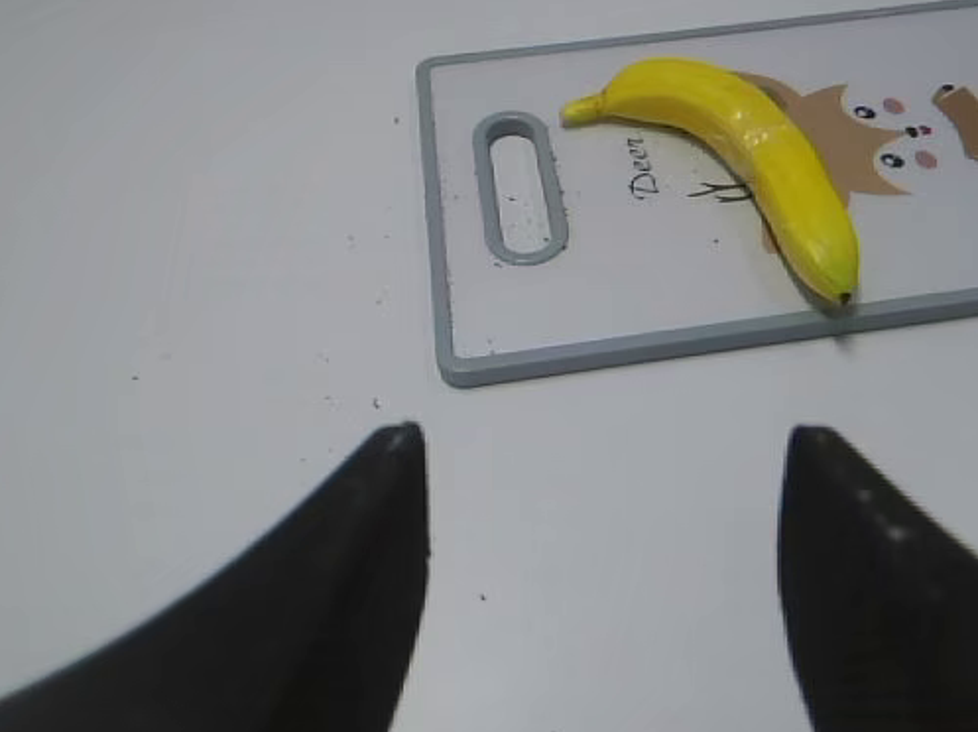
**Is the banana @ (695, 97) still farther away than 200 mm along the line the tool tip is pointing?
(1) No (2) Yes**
2

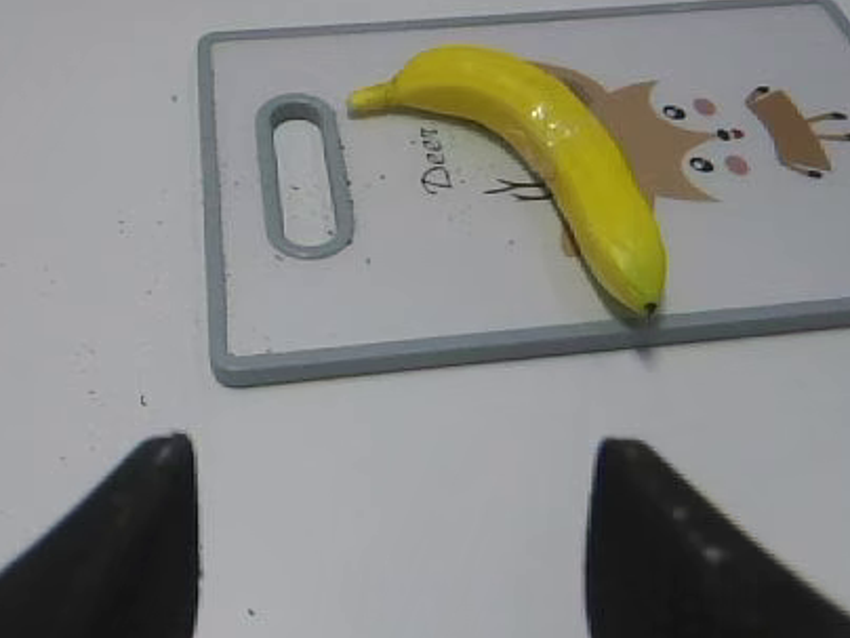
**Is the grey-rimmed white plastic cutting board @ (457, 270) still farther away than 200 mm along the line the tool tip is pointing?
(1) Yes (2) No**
1

